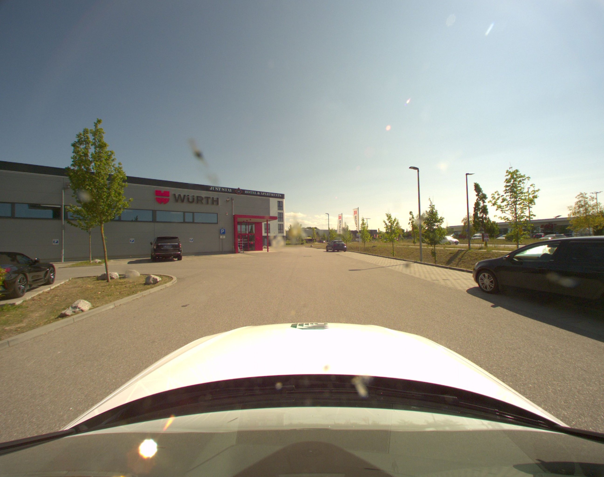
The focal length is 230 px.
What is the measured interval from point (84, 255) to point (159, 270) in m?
12.3

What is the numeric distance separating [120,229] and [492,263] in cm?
2574

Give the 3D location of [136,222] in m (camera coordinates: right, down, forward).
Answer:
(-15.60, -1.32, 20.80)

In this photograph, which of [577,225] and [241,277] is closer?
[241,277]

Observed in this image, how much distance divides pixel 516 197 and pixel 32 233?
3248cm

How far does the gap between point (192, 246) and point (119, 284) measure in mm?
16309

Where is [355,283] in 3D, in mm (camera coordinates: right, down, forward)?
(1643, 1537, 7621)

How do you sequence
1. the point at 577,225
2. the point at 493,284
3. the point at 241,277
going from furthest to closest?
the point at 577,225, the point at 241,277, the point at 493,284

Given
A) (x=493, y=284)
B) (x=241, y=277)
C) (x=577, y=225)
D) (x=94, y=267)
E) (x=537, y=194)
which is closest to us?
(x=493, y=284)

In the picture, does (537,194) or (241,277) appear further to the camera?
(537,194)

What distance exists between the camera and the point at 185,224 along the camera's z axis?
75.8 feet

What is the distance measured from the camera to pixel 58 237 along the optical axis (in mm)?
17928

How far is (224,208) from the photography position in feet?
83.3

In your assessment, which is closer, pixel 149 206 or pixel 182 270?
pixel 182 270

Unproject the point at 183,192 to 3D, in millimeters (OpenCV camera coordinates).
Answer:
(-12533, -4517, 23062)

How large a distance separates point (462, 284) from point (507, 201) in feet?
29.8

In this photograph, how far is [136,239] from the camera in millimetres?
20761

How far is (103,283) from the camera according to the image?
818 cm

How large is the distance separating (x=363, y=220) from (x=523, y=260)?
29.4m

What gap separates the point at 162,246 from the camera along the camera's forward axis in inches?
655

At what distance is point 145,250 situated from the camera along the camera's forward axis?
21.1 m

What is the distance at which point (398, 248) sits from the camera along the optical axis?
31573 millimetres

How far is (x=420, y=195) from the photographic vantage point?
14.4 meters
